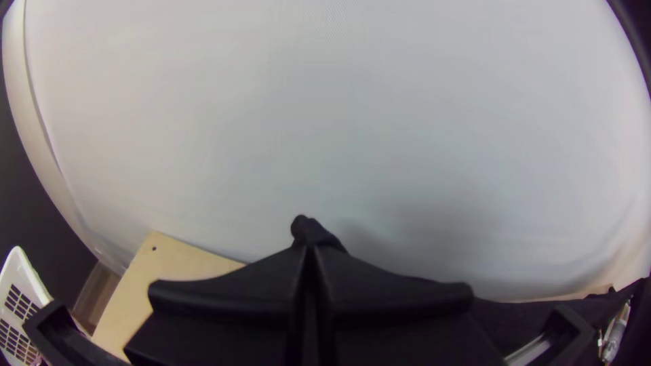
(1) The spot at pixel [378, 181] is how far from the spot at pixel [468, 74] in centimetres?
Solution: 10.6 cm
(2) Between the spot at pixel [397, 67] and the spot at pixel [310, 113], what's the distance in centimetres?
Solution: 6.4 cm
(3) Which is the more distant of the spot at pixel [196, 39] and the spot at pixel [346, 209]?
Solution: The spot at pixel [346, 209]
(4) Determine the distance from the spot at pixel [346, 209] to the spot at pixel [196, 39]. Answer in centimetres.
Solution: 17.9 cm
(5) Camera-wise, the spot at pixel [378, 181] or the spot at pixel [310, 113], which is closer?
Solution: The spot at pixel [310, 113]
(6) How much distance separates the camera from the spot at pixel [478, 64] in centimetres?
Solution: 10.3 cm
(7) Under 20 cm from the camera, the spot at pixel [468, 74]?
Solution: Yes
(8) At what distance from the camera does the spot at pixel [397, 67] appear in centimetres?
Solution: 12.0 cm
